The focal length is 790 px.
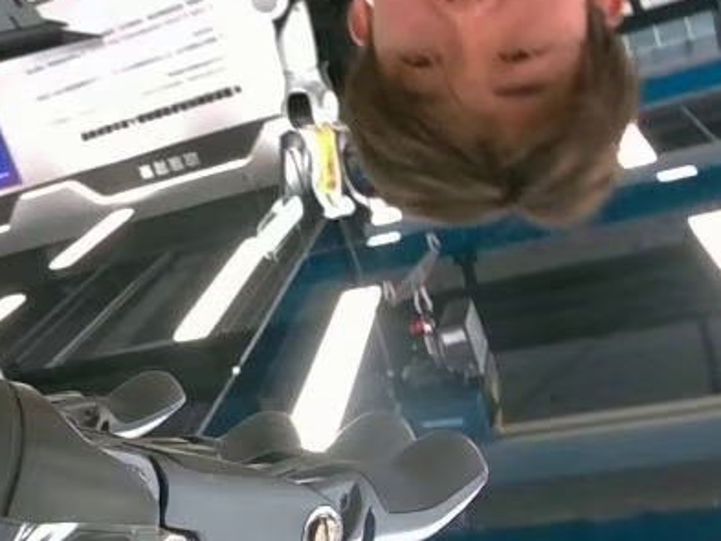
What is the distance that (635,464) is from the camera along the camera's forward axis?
7.834ft

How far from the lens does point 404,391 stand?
2381 millimetres

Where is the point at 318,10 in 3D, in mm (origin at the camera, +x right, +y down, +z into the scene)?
(-100, -609, 1820)

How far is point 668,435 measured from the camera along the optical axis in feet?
7.59

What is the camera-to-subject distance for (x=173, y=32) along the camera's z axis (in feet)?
18.46

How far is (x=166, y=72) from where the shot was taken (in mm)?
5732

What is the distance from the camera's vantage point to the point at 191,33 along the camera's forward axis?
563.5cm

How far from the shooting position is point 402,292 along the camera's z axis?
92.29 inches

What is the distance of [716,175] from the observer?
3.85 metres

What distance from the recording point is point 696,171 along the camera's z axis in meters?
3.84
